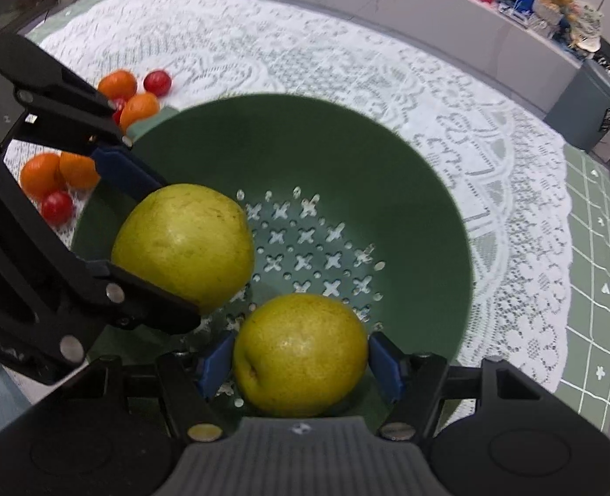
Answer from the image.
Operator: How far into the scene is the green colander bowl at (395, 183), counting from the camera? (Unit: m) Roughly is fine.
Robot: 0.19 meters.
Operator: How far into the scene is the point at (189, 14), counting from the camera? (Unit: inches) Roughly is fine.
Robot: 16 inches.
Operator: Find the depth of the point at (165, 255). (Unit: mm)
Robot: 121 millimeters.
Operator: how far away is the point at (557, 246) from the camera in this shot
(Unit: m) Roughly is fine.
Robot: 0.26 meters.
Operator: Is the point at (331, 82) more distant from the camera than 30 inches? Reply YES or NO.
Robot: NO.
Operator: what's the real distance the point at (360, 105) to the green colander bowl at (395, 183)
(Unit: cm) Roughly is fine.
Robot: 16 centimeters.
